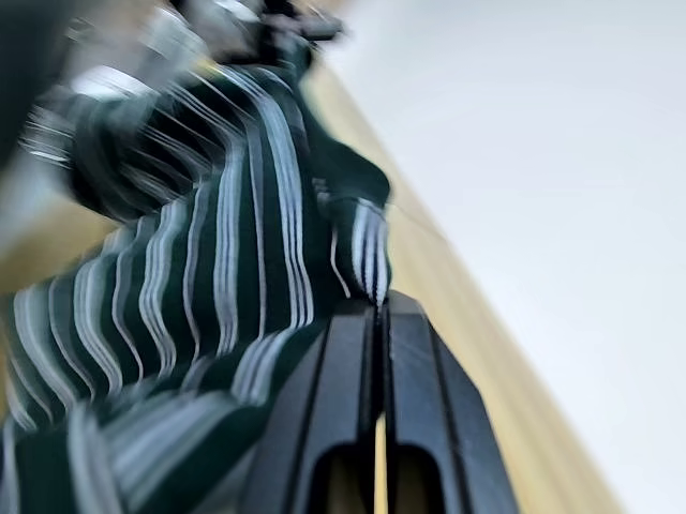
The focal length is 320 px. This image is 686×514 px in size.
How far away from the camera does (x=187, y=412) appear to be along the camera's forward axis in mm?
119

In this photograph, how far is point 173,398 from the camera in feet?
0.42

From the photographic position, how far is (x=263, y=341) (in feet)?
0.41

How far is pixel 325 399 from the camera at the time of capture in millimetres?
62

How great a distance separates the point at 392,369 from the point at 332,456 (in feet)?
0.06

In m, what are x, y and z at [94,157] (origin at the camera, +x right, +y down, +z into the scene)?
(-0.197, -0.090, 0.249)

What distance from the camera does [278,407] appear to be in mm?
61

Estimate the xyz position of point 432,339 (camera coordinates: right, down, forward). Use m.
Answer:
(0.018, 0.014, 0.071)

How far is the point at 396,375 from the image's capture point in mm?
65

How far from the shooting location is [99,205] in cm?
26.3

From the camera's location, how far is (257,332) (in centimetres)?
13.0

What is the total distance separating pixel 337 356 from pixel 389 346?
0.037 feet

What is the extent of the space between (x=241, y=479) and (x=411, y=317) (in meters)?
0.07

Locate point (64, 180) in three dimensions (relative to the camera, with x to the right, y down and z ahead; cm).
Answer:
(-23.3, -7.7, 26.3)

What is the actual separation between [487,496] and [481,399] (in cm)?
1.6

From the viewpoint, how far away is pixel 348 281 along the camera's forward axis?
0.324ft
